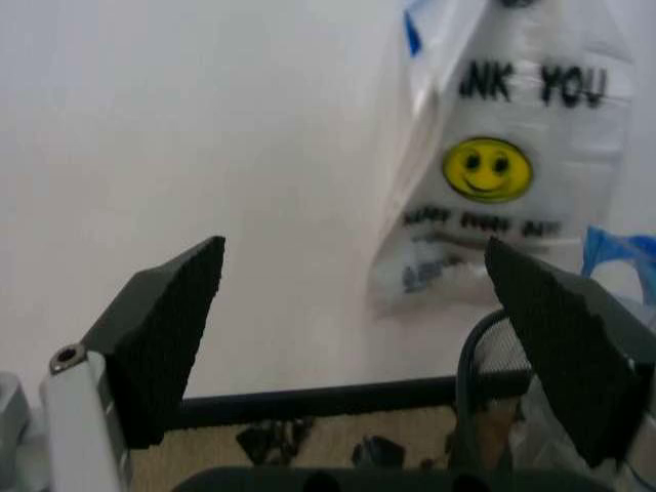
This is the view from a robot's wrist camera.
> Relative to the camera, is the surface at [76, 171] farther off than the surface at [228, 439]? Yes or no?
no
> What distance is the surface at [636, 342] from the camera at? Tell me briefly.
Measured from the camera, the surface at [636, 342] is 7.4 centimeters away.
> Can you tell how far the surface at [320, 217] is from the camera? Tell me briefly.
In this image, the depth of the surface at [320, 217] is roughly 47.0 centimeters.
